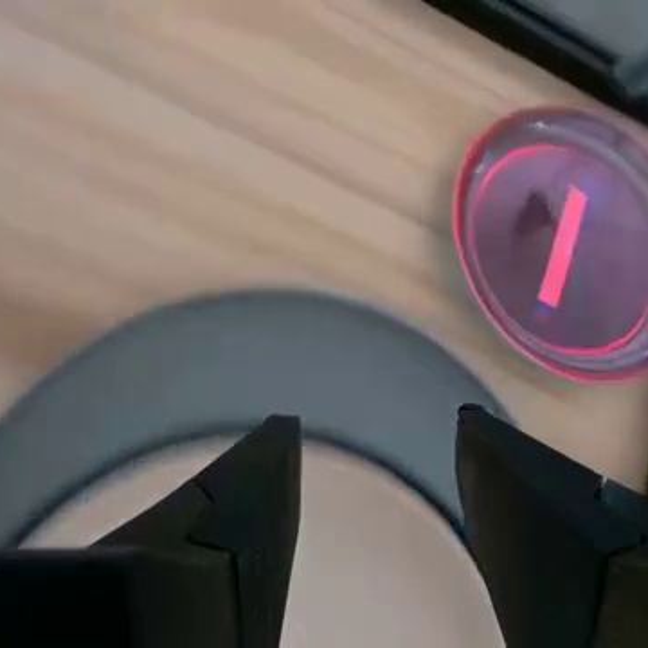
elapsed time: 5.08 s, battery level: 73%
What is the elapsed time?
The elapsed time is 5.08 s.
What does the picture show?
Black gripper fingers are seen above a round grey-rimmed object on a light wooden surface, with a see-through pink container nearby.
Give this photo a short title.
Gripper over a wooden tabletop
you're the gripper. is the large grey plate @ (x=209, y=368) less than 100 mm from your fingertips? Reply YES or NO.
NO
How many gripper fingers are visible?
Two fingers
